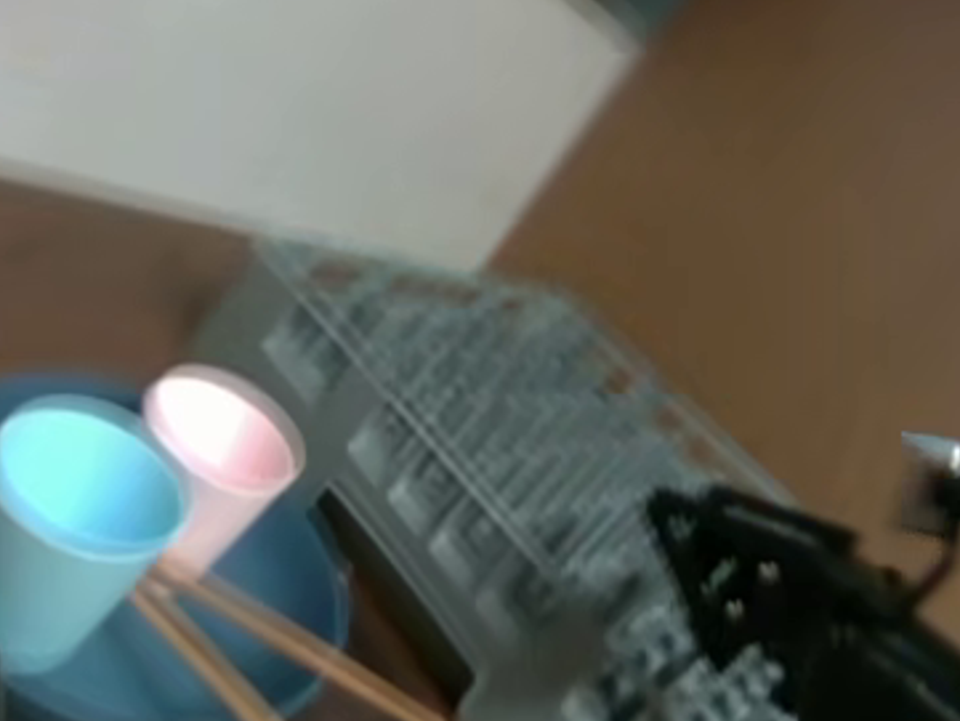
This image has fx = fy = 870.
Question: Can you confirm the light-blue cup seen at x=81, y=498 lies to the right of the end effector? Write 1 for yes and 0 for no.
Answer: 0

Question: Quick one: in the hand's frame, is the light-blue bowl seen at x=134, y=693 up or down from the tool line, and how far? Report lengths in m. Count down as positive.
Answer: 0.210

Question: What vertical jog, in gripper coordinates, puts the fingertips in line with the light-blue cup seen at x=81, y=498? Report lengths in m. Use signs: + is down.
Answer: 0.132

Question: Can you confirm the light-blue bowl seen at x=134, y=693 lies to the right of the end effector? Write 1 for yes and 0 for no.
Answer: 0

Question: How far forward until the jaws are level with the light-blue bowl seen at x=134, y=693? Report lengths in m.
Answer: 0.191

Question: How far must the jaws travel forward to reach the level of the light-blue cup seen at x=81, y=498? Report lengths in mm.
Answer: 221

